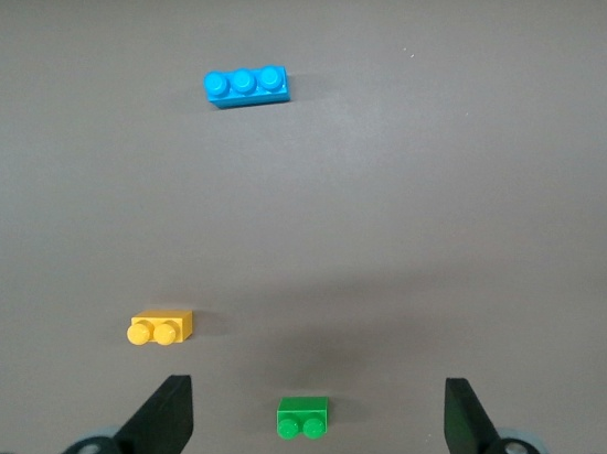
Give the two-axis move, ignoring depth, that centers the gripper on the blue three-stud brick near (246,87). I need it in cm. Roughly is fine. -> left: 11 cm, up: 19 cm
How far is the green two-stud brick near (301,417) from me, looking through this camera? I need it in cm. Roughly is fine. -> approx. 53 cm
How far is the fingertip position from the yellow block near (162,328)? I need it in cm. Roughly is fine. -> approx. 41 cm
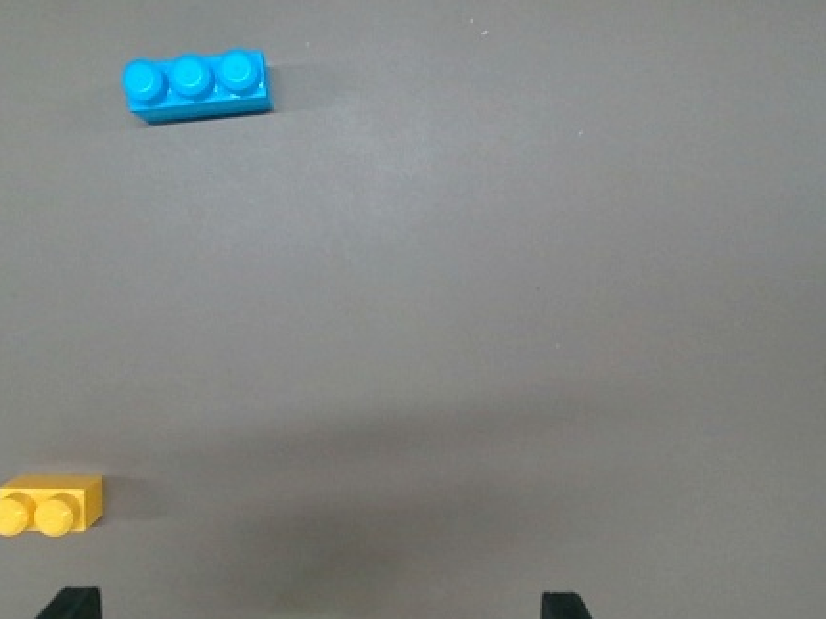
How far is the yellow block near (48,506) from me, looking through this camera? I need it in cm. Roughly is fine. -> approx. 51 cm
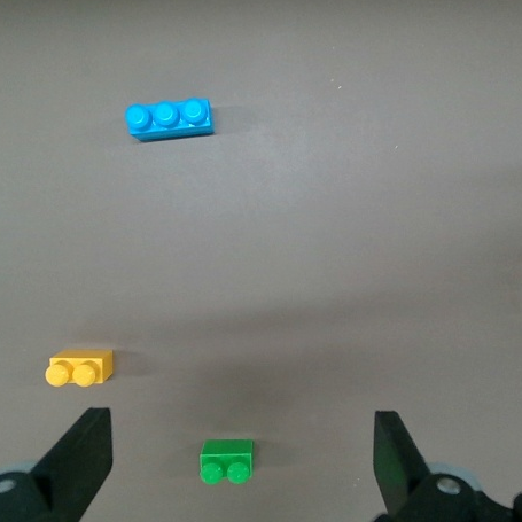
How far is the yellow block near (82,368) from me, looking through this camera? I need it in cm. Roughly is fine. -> approx. 51 cm
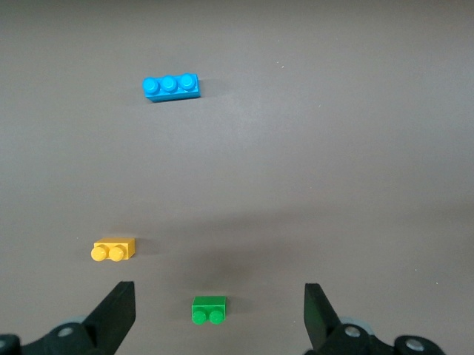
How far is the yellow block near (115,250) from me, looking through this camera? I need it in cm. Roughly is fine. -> approx. 51 cm
